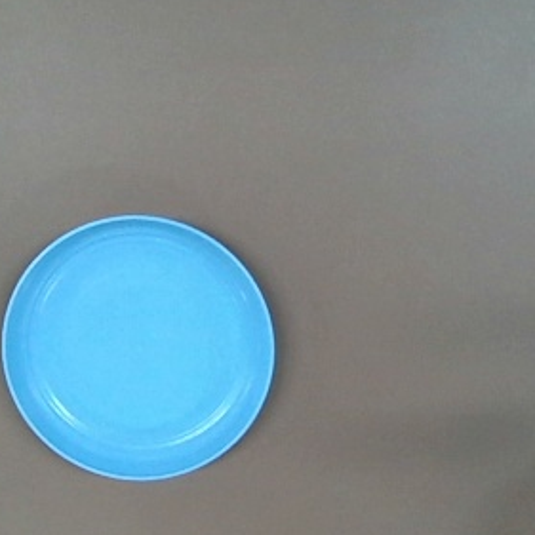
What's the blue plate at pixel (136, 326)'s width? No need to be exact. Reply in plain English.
The breadth of the blue plate at pixel (136, 326) is about 20 cm.

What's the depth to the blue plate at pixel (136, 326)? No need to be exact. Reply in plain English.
The depth of the blue plate at pixel (136, 326) is 55 cm.

